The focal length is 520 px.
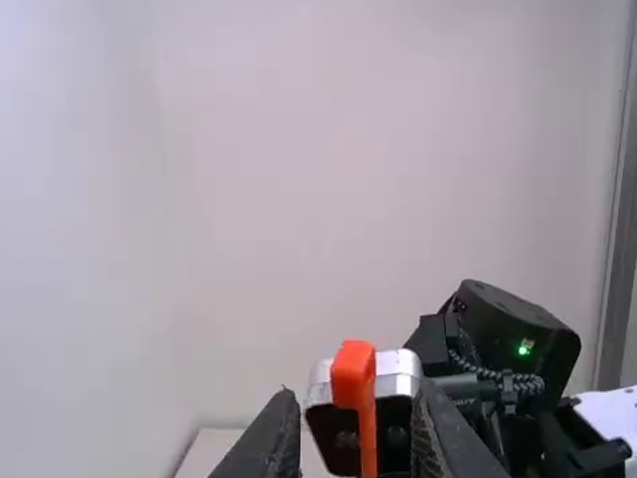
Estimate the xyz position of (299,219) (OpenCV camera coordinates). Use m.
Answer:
(-0.033, -0.035, 0.949)

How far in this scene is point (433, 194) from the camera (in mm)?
900

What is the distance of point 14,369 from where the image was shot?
23.55 inches

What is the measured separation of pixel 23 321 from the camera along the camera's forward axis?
612 mm

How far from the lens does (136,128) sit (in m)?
0.866

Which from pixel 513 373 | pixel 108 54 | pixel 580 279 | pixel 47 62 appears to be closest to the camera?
pixel 513 373

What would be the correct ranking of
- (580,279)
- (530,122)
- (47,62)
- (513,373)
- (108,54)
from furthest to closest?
(580,279)
(530,122)
(108,54)
(47,62)
(513,373)

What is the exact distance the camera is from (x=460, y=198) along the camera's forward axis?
2.937ft

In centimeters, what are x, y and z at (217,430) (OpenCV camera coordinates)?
(-20.4, 38.8, 108.2)

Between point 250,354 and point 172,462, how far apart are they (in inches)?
9.31

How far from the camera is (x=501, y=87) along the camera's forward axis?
0.832m

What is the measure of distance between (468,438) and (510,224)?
0.886 m

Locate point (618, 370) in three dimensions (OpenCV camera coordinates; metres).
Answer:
(0.548, 0.240, 0.916)

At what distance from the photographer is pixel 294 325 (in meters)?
1.011

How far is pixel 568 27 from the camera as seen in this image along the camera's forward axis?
79.1 centimetres

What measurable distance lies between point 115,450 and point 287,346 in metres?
0.347

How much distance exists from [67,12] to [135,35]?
18.0cm

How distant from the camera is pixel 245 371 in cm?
105.5

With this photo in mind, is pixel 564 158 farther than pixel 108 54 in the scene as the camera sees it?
Yes

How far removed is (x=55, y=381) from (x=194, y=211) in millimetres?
393

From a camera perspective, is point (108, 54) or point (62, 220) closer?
point (62, 220)

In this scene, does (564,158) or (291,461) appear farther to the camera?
(564,158)

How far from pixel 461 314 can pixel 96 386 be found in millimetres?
640
